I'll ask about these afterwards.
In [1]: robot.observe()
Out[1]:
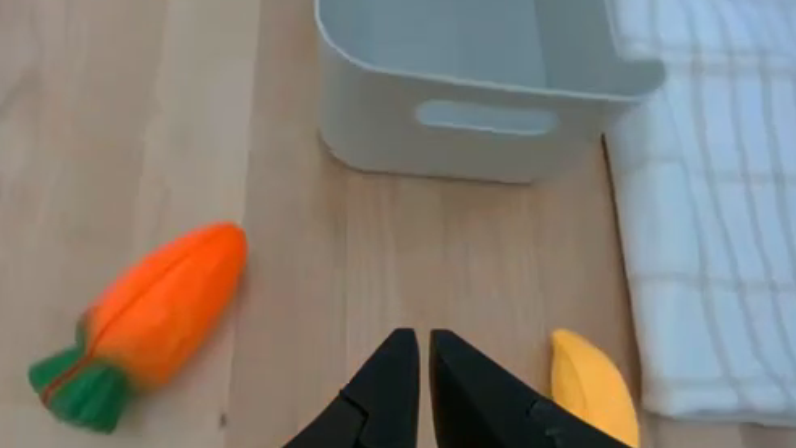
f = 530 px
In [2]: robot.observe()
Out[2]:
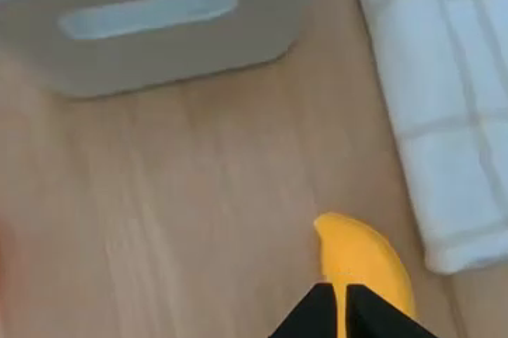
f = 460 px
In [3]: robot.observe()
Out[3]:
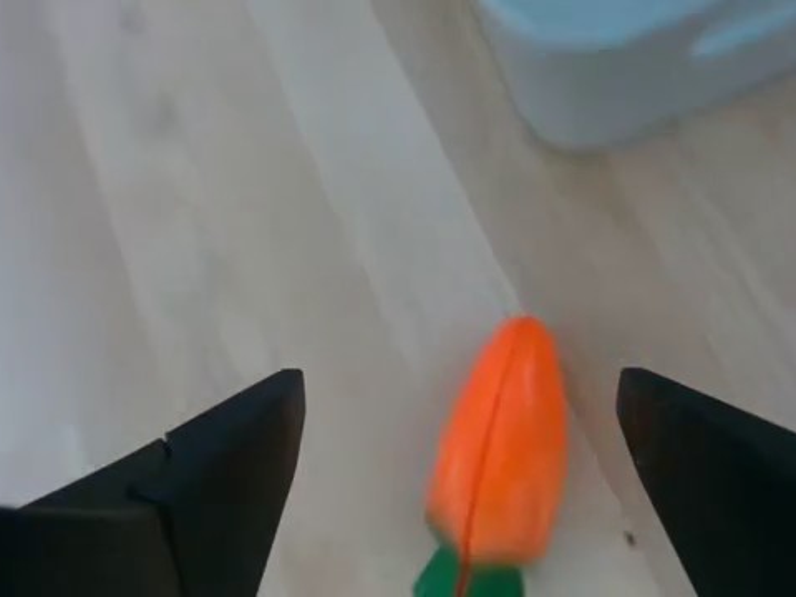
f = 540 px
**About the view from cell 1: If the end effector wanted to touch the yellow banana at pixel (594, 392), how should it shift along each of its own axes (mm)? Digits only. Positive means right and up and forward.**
76, -64, 83

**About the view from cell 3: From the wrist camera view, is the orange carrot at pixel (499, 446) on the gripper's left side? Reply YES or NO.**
NO

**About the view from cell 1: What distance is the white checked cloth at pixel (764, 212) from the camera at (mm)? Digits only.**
271

